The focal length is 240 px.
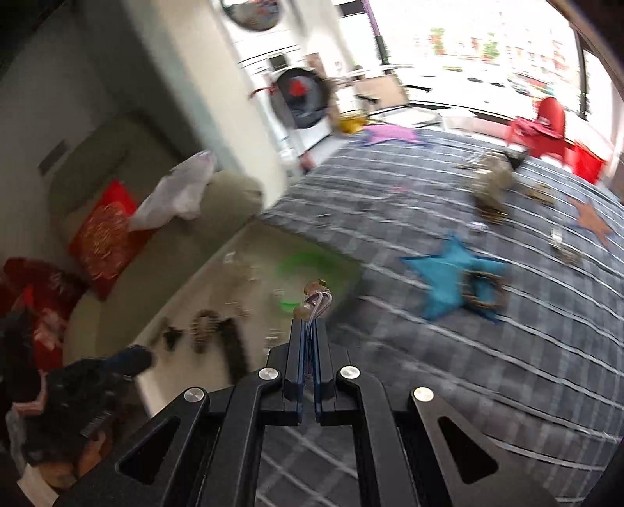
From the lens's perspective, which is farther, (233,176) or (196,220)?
(233,176)

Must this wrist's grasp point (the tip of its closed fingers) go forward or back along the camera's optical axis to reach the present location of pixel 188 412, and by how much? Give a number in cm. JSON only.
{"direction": "back", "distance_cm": 7.2}

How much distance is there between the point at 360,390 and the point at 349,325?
0.565 ft

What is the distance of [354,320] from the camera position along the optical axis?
23.9 cm

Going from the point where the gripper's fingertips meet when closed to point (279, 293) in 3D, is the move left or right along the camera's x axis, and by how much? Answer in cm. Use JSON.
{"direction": "left", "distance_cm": 3.2}

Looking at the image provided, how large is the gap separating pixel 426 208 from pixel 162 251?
0.695 meters

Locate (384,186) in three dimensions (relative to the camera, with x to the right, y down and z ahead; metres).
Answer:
(0.128, -0.131, 0.360)

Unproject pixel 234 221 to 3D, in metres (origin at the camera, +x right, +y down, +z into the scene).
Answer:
(-0.182, -0.116, 0.594)

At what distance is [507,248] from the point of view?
0.219 meters

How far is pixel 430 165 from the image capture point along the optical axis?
36.4 cm

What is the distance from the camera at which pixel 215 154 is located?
847mm

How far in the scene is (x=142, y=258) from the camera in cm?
68.0

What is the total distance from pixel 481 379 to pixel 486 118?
2074 mm

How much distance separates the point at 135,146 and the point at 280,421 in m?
1.252

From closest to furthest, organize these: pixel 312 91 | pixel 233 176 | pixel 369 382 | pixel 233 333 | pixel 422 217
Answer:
pixel 369 382, pixel 233 333, pixel 422 217, pixel 233 176, pixel 312 91

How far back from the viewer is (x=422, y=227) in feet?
0.930

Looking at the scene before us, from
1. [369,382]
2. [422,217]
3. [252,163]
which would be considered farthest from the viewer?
[252,163]

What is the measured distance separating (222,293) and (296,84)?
1.642 metres

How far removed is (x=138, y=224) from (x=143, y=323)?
0.371 m

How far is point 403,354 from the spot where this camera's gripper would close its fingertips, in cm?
12.4

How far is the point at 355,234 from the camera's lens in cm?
31.3

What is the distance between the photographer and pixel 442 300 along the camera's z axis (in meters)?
0.218

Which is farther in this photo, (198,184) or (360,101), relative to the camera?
(360,101)

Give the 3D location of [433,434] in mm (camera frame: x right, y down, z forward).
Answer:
(35, 46, 47)

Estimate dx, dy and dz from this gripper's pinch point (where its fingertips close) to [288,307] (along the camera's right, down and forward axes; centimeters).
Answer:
(-1.9, 0.9, 13.4)

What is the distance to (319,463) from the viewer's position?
15.9cm

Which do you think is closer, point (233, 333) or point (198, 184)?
point (233, 333)
